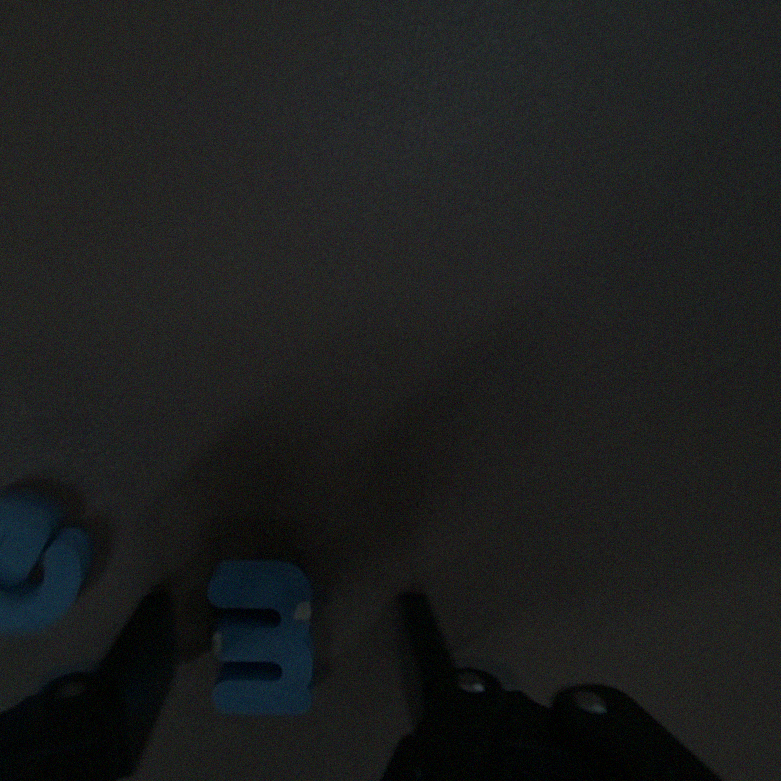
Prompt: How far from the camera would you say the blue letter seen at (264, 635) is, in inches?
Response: 5.8

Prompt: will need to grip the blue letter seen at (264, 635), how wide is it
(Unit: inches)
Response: 0.9

